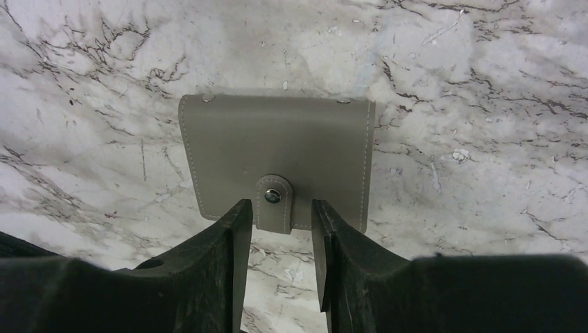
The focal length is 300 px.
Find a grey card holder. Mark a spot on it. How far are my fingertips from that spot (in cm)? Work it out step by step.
Where the fingertips would meet: at (282, 205), depth: about 14.9 cm
Grey card holder: at (278, 149), depth: about 15.2 cm
Ahead = object depth - fingertip depth = 15.2 - 14.9 = 0.3 cm
Right of the fingertips: about -0.2 cm
Down from the fingertips: about -2.8 cm
Straight-line distance = sqrt(ahead^2 + right^2 + down^2) = sqrt(0.3^2 + (-0.2)^2 + (-2.8)^2) = 2.8 cm
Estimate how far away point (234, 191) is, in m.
0.17
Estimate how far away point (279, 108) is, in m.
0.14
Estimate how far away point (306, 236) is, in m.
0.20
